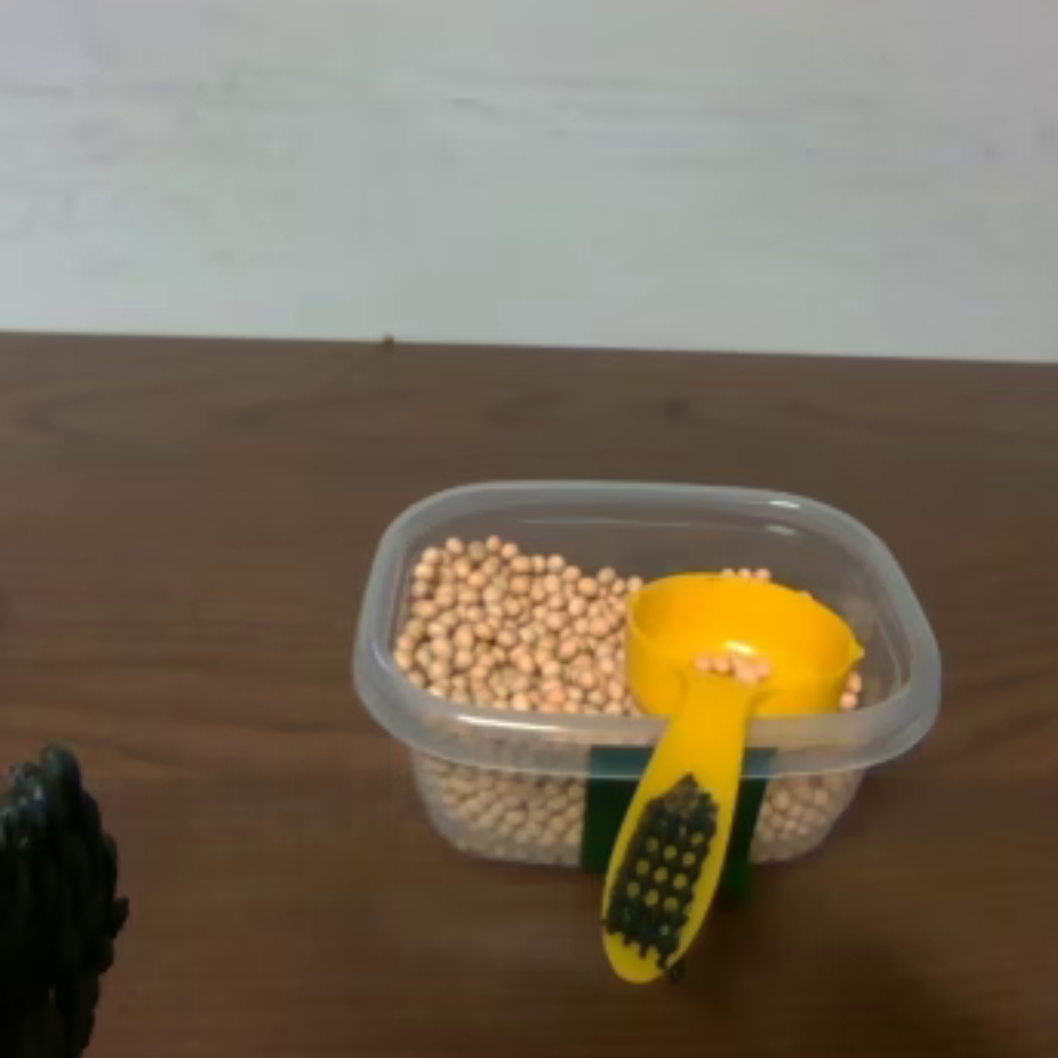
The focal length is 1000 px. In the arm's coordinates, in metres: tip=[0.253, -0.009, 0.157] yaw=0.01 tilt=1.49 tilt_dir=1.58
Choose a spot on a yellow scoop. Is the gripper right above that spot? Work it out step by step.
Yellow scoop: at (702, 613)
Spot straight below the gripper: below the image
Offset right in the image: about 0.040 m
Offset up in the image: about 0.186 m
Image right, in the arm's axes = (cos(yaw), sin(yaw)) = (cos(0.01), sin(0.01)) = (1.000, 0.010)
Image up, in the arm's axes = (-sin(yaw), cos(yaw)) = (-0.010, 1.000)
Move = offset right * image right + offset up * image up = 0.040 * (1.000, 0.010) + 0.186 * (-0.010, 1.000) = (0.038, 0.186) m
Goal = tip + move = (0.253, -0.009) + (0.038, 0.186) = (0.291, 0.177) m
Length of the move = sqrt(0.038^2 + 0.186^2) = 0.190 m
Lined up (within 0.02 m)? 0.190 >= 0.02, so no
